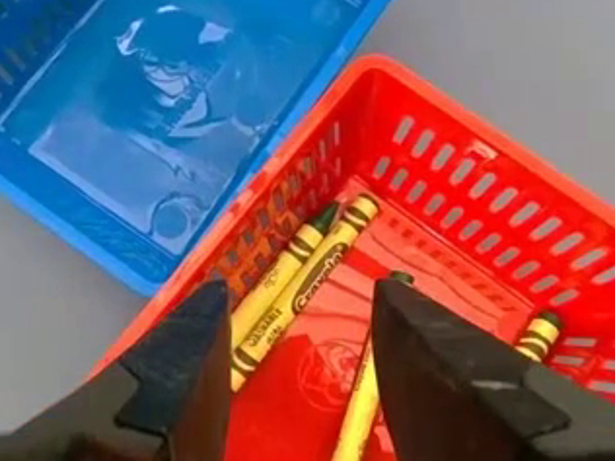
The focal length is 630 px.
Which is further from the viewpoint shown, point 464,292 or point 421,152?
point 464,292

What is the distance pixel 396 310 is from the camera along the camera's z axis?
0.09 m

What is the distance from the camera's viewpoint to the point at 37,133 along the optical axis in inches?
8.69

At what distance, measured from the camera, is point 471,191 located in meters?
0.19

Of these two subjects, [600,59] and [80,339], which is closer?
[80,339]

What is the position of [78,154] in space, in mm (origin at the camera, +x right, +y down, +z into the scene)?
(-83, -27, 221)

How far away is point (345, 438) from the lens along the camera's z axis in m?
0.20

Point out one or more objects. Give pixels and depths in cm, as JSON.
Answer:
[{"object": "red tray", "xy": [508, 259], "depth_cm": 20.9}]

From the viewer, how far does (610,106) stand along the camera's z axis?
0.25m

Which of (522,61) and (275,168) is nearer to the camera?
(275,168)

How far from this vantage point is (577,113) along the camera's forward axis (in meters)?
0.24

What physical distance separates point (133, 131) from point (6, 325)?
0.08 metres

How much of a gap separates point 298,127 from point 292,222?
4.2cm

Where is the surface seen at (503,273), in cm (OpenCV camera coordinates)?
(6.3, 1.4, 21.6)

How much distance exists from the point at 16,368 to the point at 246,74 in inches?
5.18

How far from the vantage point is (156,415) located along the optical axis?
0.206 ft

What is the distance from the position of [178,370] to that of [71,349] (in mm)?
152

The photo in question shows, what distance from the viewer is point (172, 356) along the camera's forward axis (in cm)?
7.6
